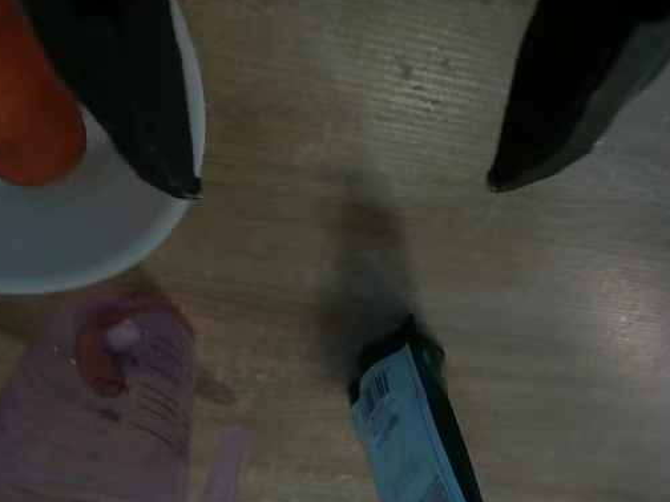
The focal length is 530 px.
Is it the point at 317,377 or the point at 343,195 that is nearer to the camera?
the point at 343,195

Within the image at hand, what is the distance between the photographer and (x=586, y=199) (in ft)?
0.818

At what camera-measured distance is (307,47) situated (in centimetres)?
19.5

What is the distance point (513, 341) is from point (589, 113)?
27.5cm

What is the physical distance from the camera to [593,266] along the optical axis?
0.284 meters

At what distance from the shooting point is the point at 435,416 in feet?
0.821

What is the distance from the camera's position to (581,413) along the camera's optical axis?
0.384 m

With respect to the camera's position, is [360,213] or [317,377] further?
[317,377]

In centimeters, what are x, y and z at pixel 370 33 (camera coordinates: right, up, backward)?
(1.3, 7.8, -19.2)

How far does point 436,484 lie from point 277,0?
0.694 feet

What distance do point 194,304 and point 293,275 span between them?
59 millimetres

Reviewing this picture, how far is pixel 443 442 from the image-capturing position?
24.1 cm

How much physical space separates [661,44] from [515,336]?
0.280 meters

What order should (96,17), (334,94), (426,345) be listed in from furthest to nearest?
(426,345) → (334,94) → (96,17)

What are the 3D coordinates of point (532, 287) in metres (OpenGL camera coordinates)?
(0.108, -0.020, -0.296)

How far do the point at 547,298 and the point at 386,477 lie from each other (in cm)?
13.4

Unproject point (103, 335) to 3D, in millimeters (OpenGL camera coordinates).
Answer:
(-113, -41, -248)

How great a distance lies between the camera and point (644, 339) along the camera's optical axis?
1.095 feet

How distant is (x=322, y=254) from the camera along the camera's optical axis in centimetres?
27.5

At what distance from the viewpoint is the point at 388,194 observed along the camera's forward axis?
24.7 centimetres

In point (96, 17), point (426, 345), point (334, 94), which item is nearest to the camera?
point (96, 17)

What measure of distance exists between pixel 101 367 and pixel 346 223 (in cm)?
13.3

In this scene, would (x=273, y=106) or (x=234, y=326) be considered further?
(x=234, y=326)
